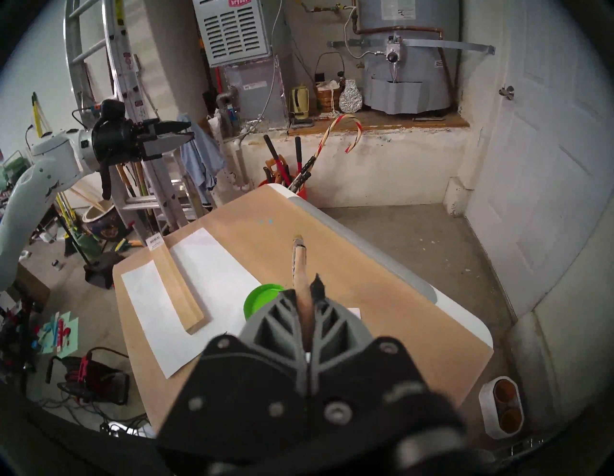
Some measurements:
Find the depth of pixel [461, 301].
About 111.7 centimeters

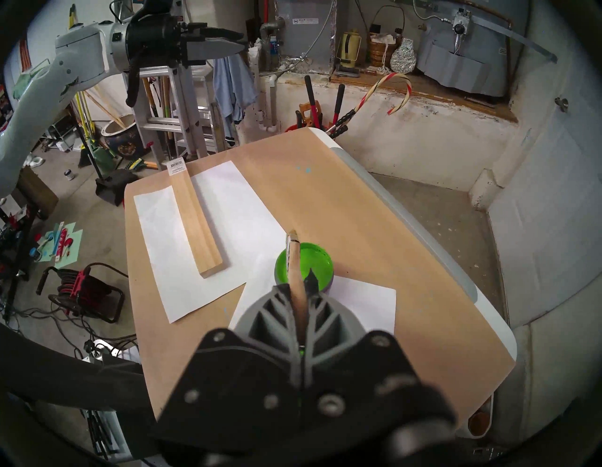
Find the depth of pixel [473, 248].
About 124.0 centimeters

